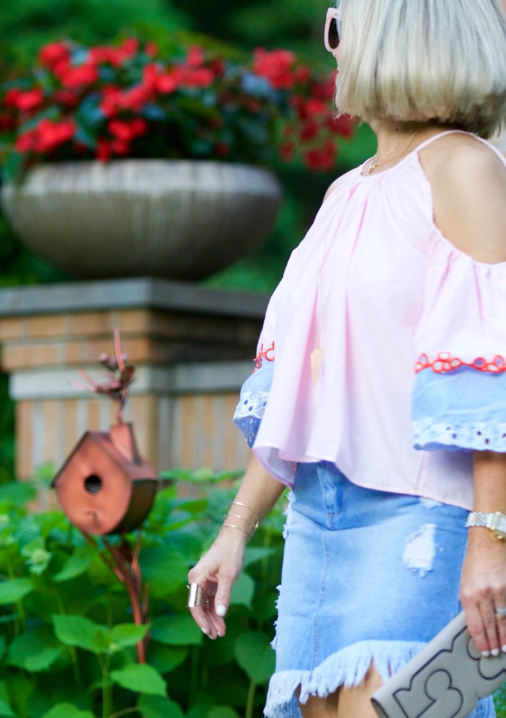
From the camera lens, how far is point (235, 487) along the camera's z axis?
28.9 feet

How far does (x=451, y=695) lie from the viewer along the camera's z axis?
4.36 meters

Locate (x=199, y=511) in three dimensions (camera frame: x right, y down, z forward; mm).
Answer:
(-123, 350, 7951)

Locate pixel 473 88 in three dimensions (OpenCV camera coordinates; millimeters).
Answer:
(296, -363, 4684)

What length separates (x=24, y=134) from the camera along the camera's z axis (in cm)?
1194

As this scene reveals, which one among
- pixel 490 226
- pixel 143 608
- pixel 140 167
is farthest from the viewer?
pixel 140 167

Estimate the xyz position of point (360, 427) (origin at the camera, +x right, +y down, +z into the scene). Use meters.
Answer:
(0.14, 0.09, 4.62)

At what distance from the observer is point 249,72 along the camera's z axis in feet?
41.0

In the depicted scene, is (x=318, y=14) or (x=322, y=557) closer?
(x=322, y=557)

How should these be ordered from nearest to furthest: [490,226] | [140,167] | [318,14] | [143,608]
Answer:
[490,226]
[143,608]
[140,167]
[318,14]

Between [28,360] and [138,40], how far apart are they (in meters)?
1.30

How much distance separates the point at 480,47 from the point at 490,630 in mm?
840

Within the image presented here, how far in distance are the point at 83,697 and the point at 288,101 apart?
5610mm

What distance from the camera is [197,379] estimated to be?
1146cm

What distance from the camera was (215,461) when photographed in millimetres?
11425

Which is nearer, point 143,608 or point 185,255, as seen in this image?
point 143,608

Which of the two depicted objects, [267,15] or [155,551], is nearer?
[155,551]

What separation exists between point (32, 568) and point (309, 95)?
19.0ft

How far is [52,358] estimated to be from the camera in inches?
465

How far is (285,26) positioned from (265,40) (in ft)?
3.13

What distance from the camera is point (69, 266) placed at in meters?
12.2

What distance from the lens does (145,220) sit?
1181cm

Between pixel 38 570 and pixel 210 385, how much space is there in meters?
4.03
